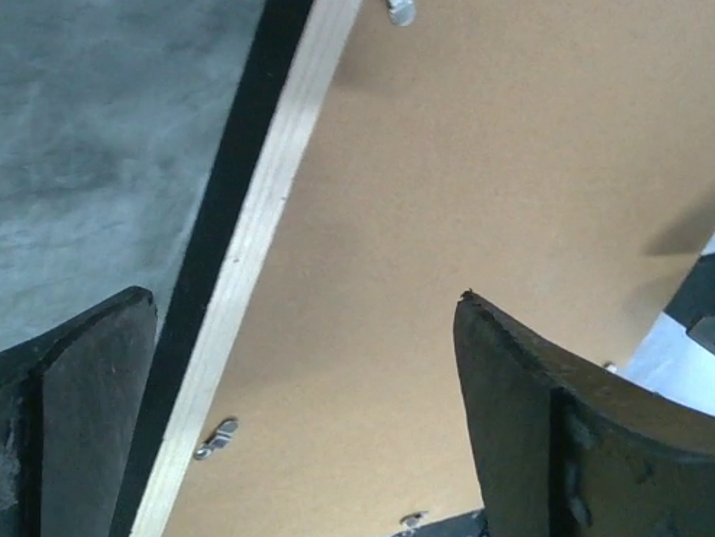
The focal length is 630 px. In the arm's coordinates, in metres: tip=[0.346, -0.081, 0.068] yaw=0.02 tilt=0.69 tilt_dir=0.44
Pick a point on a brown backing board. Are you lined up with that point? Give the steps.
Brown backing board: at (547, 128)
Going straight down, the gripper lands at: (188, 191)
Error right in the image ≈ 0.154 m
Error up in the image ≈ -0.018 m, ignoring height (the point only appears above the landing spot because of the viewpoint)
Image right, in the arm's axes = (cos(yaw), sin(yaw)) = (cos(0.02), sin(0.02)) = (1.000, 0.020)
Image up, in the arm's axes = (-sin(yaw), cos(yaw)) = (-0.020, 1.000)
Move = error right * image right + error up * image up = 0.154 * (1.000, 0.020) + (-0.018) * (-0.020, 1.000) = (0.154, -0.015) m
Goal = tip + move = (0.346, -0.081) + (0.154, -0.015) = (0.500, -0.096) m
Length of the move = sqrt(0.154^2 + (-0.015)^2) = 0.155 m
Lined up (within 0.02 m)? 0.155 >= 0.02, so no
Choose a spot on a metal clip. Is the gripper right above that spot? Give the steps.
Metal clip: at (227, 426)
Going straight down, the gripper lands at: (188, 191)
Error right in the image ≈ 0.000 m
Error up in the image ≈ -0.107 m
Image right, in the arm's axes = (cos(yaw), sin(yaw)) = (cos(0.02), sin(0.02)) = (1.000, 0.020)
Image up, in the arm's axes = (-sin(yaw), cos(yaw)) = (-0.020, 1.000)
Move = error right * image right + error up * image up = 0.000 * (1.000, 0.020) + (-0.107) * (-0.020, 1.000) = (0.002, -0.107) m
Goal = tip + move = (0.346, -0.081) + (0.002, -0.107) = (0.348, -0.188) m
Length of the move = sqrt(0.002^2 + (-0.107)^2) = 0.107 m
Lined up (within 0.02 m)? 0.107 >= 0.02, so no
